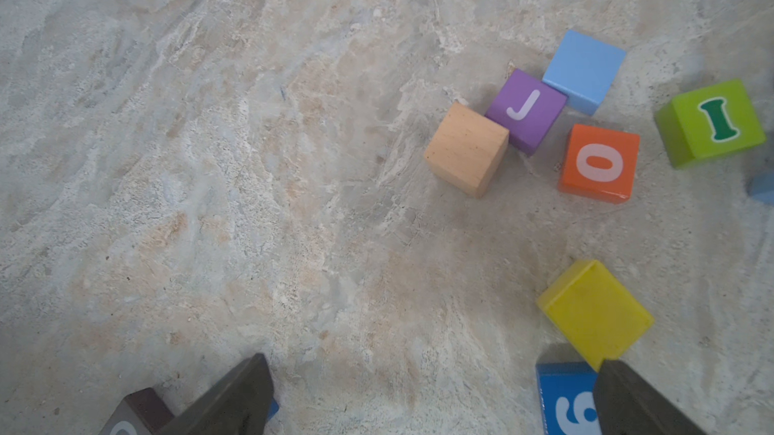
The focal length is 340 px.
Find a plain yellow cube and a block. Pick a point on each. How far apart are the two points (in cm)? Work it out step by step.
Plain yellow cube: at (592, 308), depth: about 13.6 cm
Block: at (585, 64), depth: about 16.9 cm
Gap in the image plane: about 10.2 cm
Depth gap = 16.9 - 13.6 = 3.3 cm
Distance = sqrt(gap in the image plane^2 + depth gap^2) = sqrt(10.2^2 + 3.3^2) = 10.7 cm
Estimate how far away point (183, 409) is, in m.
0.191
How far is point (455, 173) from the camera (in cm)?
15.7
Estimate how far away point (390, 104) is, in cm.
20.3
